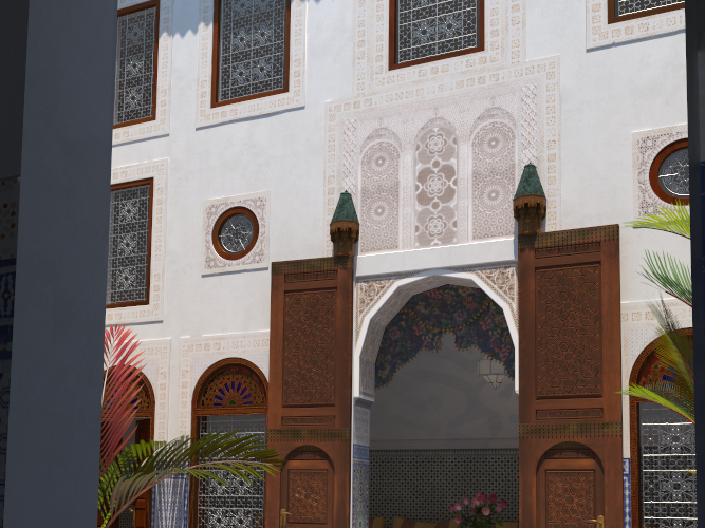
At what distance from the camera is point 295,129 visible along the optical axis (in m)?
6.63

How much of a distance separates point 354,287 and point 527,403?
1398 mm

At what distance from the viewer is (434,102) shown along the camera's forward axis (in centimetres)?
623

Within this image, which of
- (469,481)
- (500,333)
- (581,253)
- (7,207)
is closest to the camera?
(7,207)

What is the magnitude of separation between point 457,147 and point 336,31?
1.29 m

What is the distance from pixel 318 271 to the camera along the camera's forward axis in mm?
6195

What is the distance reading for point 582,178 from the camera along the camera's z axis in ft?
18.8

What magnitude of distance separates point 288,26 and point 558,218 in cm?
246

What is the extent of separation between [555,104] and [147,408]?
11.3 feet

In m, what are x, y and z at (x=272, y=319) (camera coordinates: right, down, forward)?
(-0.54, 0.37, 6.21)

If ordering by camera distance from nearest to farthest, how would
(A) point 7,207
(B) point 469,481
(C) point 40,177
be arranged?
(C) point 40,177
(A) point 7,207
(B) point 469,481

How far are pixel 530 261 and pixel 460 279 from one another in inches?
18.6

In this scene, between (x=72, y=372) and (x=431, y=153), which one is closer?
(x=72, y=372)

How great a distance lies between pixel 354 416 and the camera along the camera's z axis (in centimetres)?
594

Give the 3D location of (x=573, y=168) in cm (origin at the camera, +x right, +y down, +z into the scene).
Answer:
(130, -55, 576)

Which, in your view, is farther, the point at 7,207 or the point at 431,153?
the point at 431,153

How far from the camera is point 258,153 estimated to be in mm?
6708

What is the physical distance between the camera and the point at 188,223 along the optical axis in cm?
682

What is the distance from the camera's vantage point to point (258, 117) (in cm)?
678

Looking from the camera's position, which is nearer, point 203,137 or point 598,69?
point 598,69

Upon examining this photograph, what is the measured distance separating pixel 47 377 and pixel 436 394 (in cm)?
733

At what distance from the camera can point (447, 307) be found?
20.2 ft

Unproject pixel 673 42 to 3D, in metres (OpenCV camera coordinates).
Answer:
(1.83, -1.24, 5.71)
